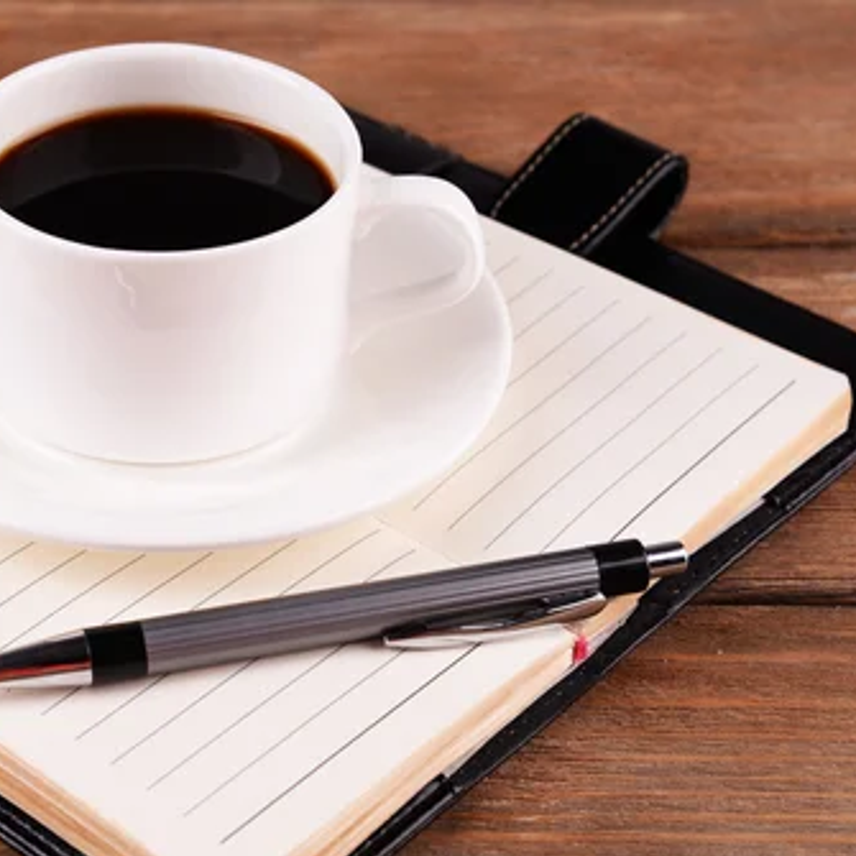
- distant one of the black leather notebook cover, the silver pen barrel: The black leather notebook cover.
- grip width for the silver pen barrel: 1 centimetre.
- range the pen @ (343, 617) to the white coffee cup @ (182, 305): 6 centimetres.
- the silver pen barrel maximum length: 8 centimetres.
- the pen z distance from camera: 52 centimetres.
